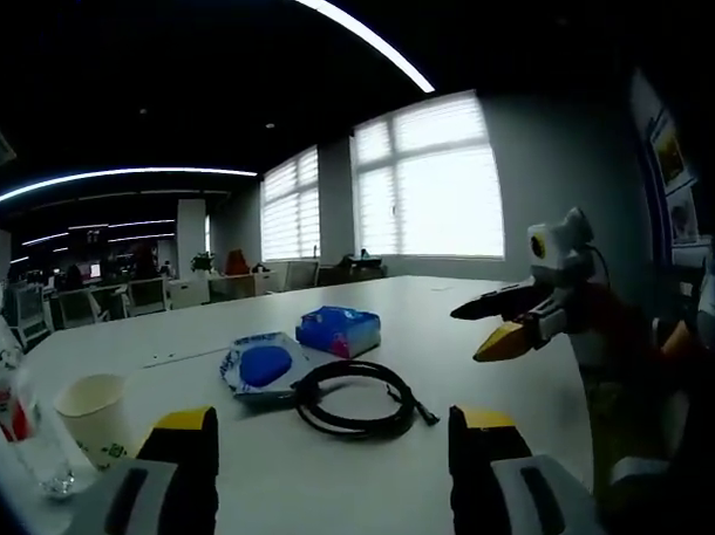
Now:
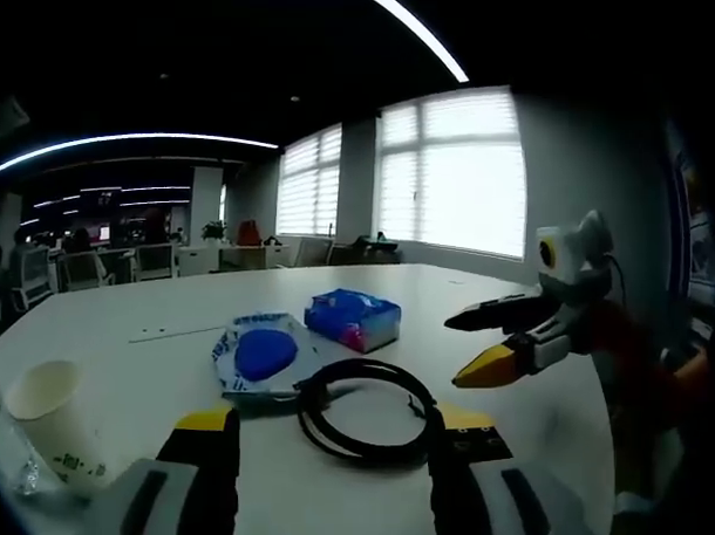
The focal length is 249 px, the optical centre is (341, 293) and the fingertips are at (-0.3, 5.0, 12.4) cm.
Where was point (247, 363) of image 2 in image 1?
[251, 373]
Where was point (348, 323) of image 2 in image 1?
[334, 334]
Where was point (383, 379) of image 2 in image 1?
[366, 375]
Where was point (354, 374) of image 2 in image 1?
[341, 373]
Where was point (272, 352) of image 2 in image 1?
[271, 363]
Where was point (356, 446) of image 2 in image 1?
[345, 423]
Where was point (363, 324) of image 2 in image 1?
[347, 334]
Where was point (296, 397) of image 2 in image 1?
[293, 393]
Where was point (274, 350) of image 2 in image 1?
[273, 361]
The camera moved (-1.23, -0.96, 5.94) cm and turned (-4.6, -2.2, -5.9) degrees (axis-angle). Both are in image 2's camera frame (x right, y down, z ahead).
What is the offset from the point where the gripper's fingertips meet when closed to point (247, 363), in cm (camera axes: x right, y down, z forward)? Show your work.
Same point in image 1: (251, 373)
Lens distortion: small
With the camera's turn undone = (251, 373) rotated by (4.6, 2.2, 5.9) degrees = (257, 342)
Disparity in y = 342 - 363 = -21 px
Pixels from centre = 342 - 293 = 49 px
Depth = (focal length · move down - pixels from centre · move ahead) / disparity = (249 · (-0.96) - 49 · 5.94) / (-21) = (-239.04 - 291.06) / (-21) = -530.1 / (-21) = 25.2 cm
Right of the camera ≈ -10.3 cm
Down from the camera ≈ 7.7 cm
Offset = (right, down, depth) - fingertips = (-10.3, 7.7, 25.2) - (-0.3, 5.0, 12.4) = (-10.0, 2.7, 12.8) cm
Is that point where the fingertips would close? no
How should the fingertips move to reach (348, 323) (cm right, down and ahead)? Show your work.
Same point in image 1: (334, 334)
Lens distortion: small
With the camera's turn undone = (334, 334) rotated by (4.6, 2.2, 5.9) degrees = (340, 313)
Disparity in y = 313 - 323 = -10 px
Pixels from centre = 313 - 293 = 20 px
Depth = (focal length · move down - pixels from centre · move ahead) / disparity = (249 · (-0.96) - 20 · 5.94) / (-10) = (-239.04 - 118.8) / (-10) = -357.84 / (-10) = 35.8 cm
Right of the camera = (x - centre x) · depth / focal length = (348 - 341) · 35.8 / 249 = 1.0 cm
Down from the camera = (y - centre y) · depth / focal length = (323 - 293) · 35.8 / 249 = 4.3 cm
Offset = (right, down, depth) - fingertips = (1.0, 4.3, 35.8) - (-0.3, 5.0, 12.4) = (1.3, -0.7, 23.4) cm
Is that point where the fingertips would close? no
